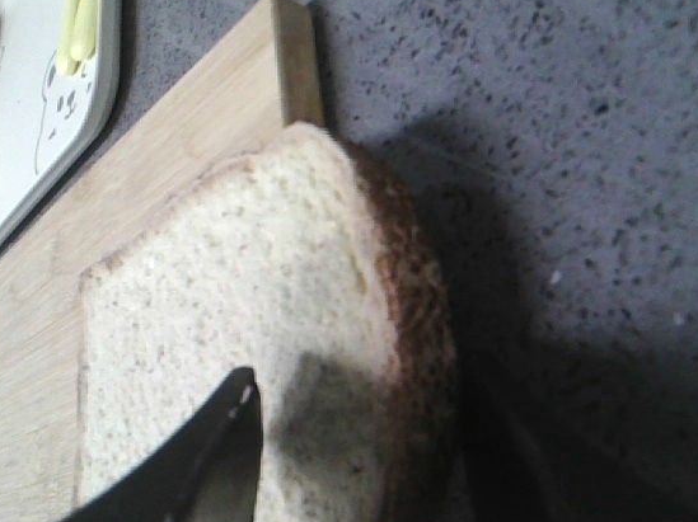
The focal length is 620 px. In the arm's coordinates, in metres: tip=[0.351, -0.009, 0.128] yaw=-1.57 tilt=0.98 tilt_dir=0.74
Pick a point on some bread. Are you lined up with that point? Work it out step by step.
Bread: at (294, 269)
Going straight down, the gripper lands at: (369, 407)
Gap right in the picture ≈ -0.017 m
Gap up in the picture ≈ 0.029 m
Picture right, in the arm's axes = (cos(yaw), sin(yaw)) = (cos(-1.57), sin(-1.57)) = (0.001, -1.000)
Picture up, in the arm's axes = (-sin(yaw), cos(yaw)) = (1.000, 0.001)
Move = gap right × picture right + gap up × picture up = -0.017 × (0.001, -1.000) + 0.029 × (1.000, 0.001) = (0.029, 0.017) m
Target = tip + move = (0.351, -0.009) + (0.029, 0.017) = (0.380, 0.008) m
Distance to move = √(0.029² + 0.017²) = 0.034 m
Lined up (within 0.02 m)? 0.034 ≥ 0.02, so no
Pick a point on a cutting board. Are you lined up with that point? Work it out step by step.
Cutting board: at (253, 85)
Going straight down, the gripper lands at: (369, 407)
Gap right in the picture ≈ -0.058 m
Gap up in the picture ≈ 0.098 m
Picture right, in the arm's axes = (cos(yaw), sin(yaw)) = (cos(-1.57), sin(-1.57)) = (0.001, -1.000)
Picture up, in the arm's axes = (-sin(yaw), cos(yaw)) = (1.000, 0.001)
Move = gap right × picture right + gap up × picture up = -0.058 × (0.001, -1.000) + 0.098 × (1.000, 0.001) = (0.098, 0.058) m
Target = tip + move = (0.351, -0.009) + (0.098, 0.058) = (0.449, 0.049) m
Distance to move = √(0.098² + 0.058²) = 0.114 m
Lined up (within 0.02 m)? 0.114 ≥ 0.02, so no
